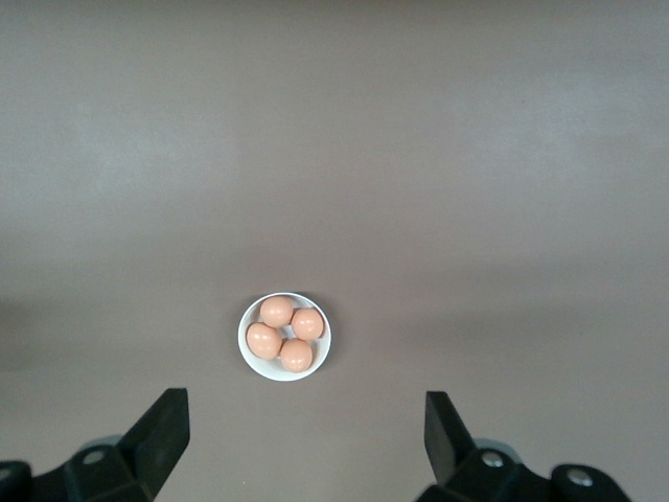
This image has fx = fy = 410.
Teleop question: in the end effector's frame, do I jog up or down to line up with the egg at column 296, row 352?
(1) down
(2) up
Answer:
(1)
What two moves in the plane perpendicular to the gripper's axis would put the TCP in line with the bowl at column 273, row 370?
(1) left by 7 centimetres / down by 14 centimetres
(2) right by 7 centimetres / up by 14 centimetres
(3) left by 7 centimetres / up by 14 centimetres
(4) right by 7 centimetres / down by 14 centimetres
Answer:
(1)
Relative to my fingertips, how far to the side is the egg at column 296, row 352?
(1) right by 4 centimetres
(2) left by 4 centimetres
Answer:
(2)
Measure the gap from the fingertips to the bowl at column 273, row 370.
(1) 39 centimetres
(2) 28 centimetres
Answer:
(1)
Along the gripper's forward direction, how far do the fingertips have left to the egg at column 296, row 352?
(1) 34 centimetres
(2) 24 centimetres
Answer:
(1)
